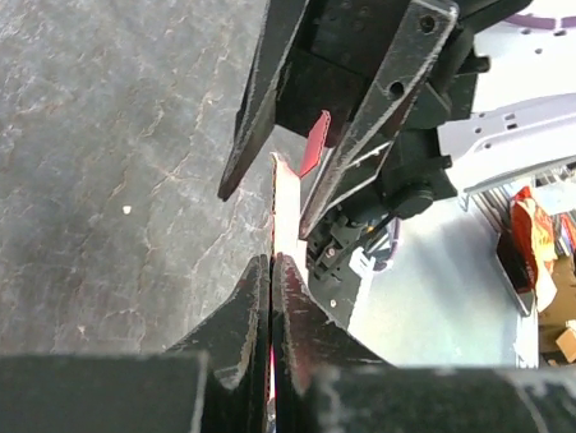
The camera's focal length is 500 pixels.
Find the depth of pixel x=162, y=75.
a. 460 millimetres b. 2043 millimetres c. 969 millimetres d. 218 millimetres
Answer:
a. 460 millimetres
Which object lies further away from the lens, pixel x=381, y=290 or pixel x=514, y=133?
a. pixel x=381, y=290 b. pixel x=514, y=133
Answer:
a. pixel x=381, y=290
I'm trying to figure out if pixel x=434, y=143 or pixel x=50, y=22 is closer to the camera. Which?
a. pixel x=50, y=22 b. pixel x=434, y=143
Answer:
a. pixel x=50, y=22
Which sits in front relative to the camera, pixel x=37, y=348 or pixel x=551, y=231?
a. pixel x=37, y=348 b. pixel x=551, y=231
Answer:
a. pixel x=37, y=348
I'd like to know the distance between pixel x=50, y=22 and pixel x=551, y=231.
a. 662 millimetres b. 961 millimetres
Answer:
b. 961 millimetres
